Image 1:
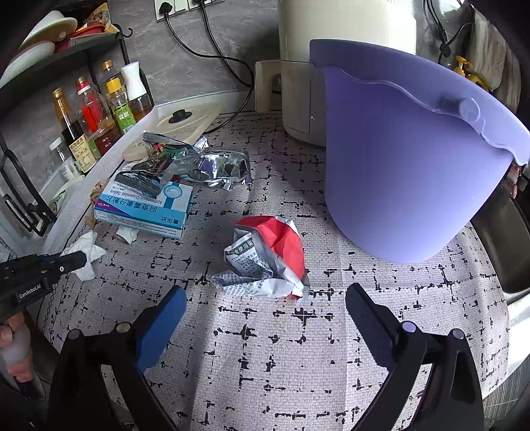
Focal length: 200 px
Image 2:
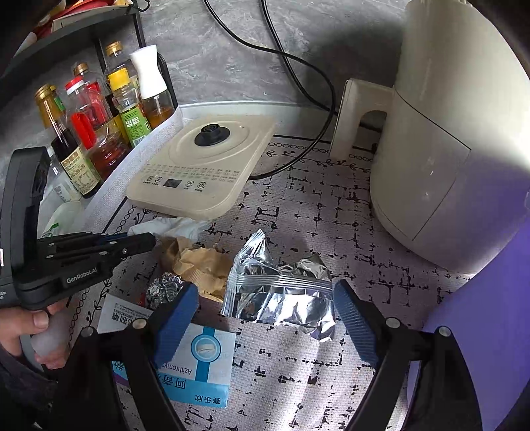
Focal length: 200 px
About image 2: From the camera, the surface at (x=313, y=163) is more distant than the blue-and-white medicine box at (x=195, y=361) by 16.1 centimetres.
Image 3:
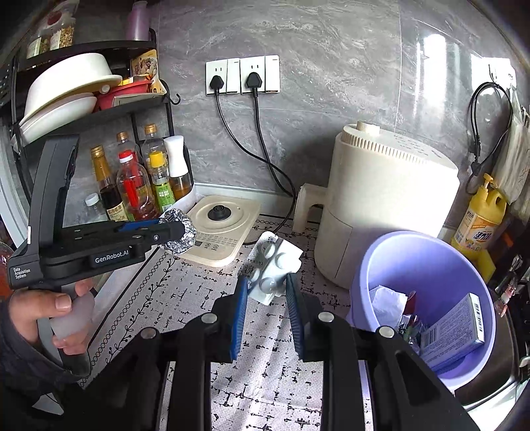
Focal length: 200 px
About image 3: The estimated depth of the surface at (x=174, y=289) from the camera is 33.9 centimetres.
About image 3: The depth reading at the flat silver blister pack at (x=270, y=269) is 12.4 centimetres.
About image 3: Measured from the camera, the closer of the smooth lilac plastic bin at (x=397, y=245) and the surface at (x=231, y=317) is the surface at (x=231, y=317).
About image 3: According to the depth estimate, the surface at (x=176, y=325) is 28.1 centimetres from the camera.
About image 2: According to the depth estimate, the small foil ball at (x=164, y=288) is 13.9 centimetres from the camera.
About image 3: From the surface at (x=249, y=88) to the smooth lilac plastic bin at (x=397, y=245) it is 41.0 centimetres.
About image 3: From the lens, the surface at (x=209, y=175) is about 54.2 centimetres away.
